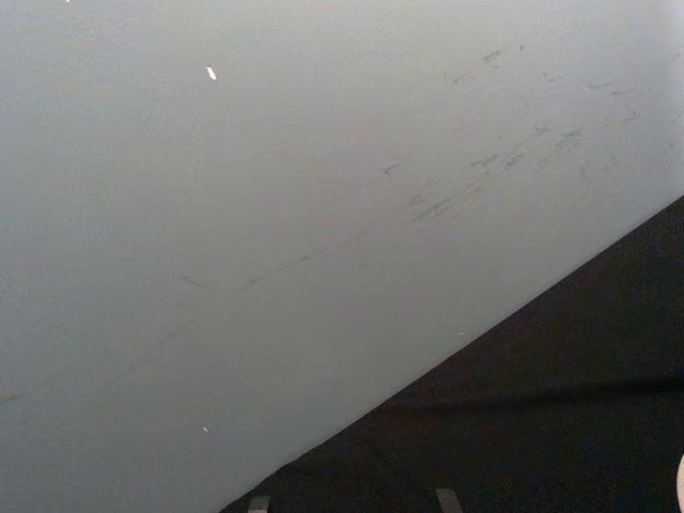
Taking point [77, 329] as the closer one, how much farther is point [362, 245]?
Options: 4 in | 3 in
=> 3 in
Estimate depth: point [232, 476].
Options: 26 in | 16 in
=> 16 in
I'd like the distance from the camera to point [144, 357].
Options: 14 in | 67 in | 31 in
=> 14 in
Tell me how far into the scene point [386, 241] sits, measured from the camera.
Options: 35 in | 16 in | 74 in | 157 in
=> 16 in
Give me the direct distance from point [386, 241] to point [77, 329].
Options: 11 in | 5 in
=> 11 in
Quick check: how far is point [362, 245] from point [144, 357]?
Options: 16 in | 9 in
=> 9 in
